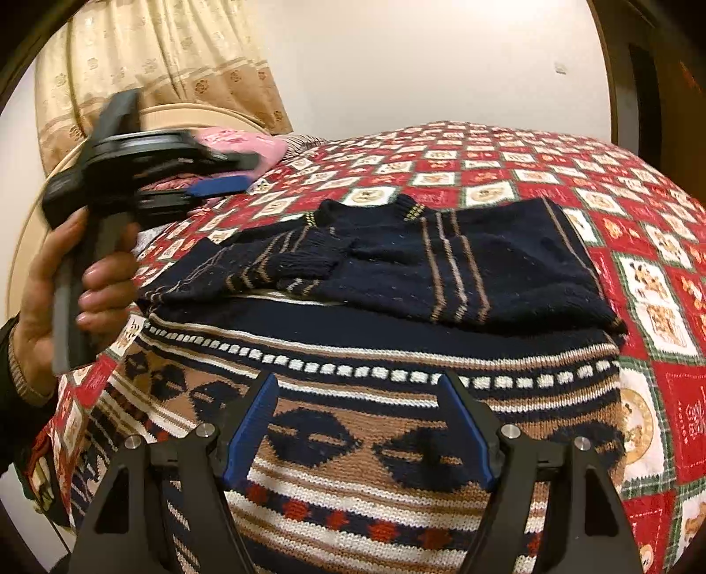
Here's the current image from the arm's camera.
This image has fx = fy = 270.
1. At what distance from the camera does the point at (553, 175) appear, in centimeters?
approximately 40.6cm
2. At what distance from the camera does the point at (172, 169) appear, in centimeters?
approximately 12.7cm
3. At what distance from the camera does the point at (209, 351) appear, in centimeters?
approximately 25.3cm
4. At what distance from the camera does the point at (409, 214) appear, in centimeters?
approximately 35.3cm
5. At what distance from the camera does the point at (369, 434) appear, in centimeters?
approximately 16.3cm
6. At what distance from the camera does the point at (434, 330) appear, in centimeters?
approximately 21.5cm
